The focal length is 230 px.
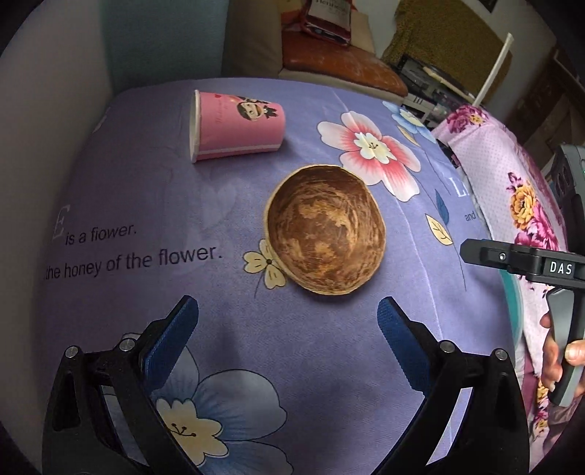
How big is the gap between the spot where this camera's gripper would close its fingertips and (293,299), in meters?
0.04

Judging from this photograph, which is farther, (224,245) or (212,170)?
(212,170)

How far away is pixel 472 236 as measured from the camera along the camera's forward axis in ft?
0.82

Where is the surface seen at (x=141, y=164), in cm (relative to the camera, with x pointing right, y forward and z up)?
(-15.1, 19.1, 7.6)

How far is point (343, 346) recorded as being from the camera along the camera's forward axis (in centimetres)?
15.6

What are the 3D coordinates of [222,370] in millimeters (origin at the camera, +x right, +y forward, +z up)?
(-44, 132, -92)

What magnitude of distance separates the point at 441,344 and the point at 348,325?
4.08 inches

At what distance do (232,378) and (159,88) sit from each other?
0.39 meters

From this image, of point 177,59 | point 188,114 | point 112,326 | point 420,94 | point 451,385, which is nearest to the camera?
point 451,385

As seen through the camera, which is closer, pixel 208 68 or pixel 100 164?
pixel 100 164

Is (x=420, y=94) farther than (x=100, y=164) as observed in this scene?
Yes

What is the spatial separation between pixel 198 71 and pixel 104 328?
44.3 centimetres

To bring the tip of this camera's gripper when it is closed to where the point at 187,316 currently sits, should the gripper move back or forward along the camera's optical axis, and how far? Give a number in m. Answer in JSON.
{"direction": "back", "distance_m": 0.034}

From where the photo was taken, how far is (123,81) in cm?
23.9

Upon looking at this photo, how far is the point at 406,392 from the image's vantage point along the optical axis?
0.14 meters

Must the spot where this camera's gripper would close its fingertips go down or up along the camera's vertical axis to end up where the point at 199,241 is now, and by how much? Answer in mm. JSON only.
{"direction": "up", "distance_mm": 32}

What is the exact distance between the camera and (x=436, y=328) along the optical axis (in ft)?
0.58

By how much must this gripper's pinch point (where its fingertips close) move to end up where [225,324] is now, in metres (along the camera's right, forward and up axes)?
(-0.042, 0.017, -0.027)

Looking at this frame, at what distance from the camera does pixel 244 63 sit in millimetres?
627

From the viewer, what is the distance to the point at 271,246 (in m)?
0.15

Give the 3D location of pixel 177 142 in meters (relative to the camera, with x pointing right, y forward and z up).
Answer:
(-0.119, 0.211, 0.105)

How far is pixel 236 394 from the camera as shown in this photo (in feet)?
0.41

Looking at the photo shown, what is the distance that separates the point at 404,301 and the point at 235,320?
15.1 centimetres

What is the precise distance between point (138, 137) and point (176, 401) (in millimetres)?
271

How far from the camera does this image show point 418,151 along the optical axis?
30.8cm

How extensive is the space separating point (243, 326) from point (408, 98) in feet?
4.96

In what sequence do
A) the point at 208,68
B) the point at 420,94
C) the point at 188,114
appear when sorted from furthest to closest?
the point at 420,94 > the point at 208,68 > the point at 188,114
